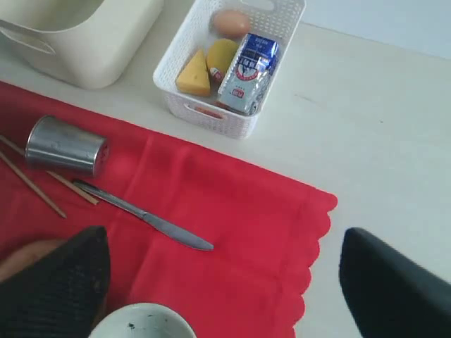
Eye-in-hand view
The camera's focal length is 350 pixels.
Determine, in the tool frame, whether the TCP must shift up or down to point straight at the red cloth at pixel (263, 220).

down

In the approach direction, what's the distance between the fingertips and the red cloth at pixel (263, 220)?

293mm

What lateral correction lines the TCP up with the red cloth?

56mm to the right

